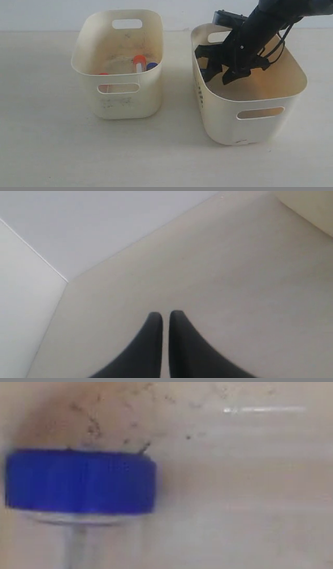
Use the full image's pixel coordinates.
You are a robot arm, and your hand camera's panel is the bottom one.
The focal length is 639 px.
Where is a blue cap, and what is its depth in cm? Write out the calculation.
Location: (79, 481)
Edge pixels: (6, 478), (155, 485)
Size in pixels = sqrt((155 - 6)^2 + (485 - 478)^2) = 149 px
Real size: about 3.3 cm
Depth = focal length * real size / size in pixels = 639 * 3.3 / 149 = 14.2 cm
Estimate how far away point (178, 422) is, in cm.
15.3
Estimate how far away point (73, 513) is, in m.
0.134
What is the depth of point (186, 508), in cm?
15.5
